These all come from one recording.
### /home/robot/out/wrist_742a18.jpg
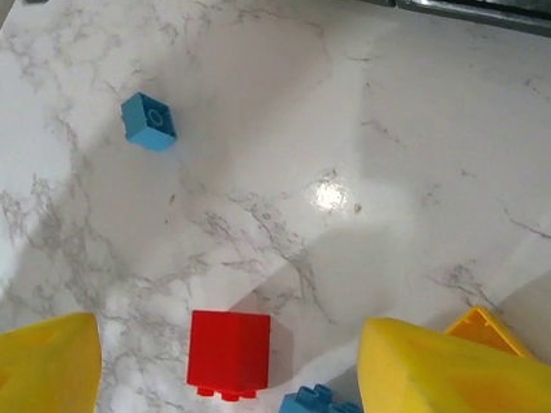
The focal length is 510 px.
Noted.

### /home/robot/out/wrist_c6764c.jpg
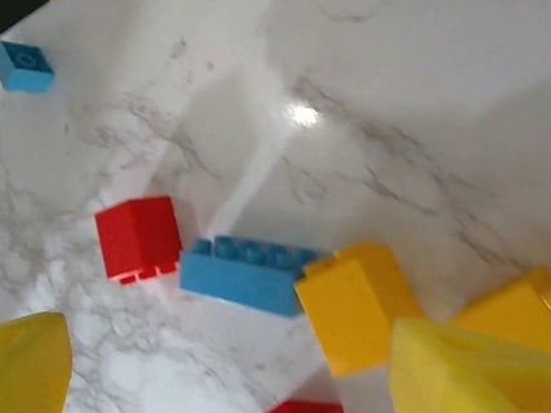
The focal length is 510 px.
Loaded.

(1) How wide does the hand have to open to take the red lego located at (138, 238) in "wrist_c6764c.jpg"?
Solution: Roughly 44 millimetres.
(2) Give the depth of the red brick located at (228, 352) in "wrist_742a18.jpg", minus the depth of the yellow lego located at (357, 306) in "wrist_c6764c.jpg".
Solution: 68 millimetres.
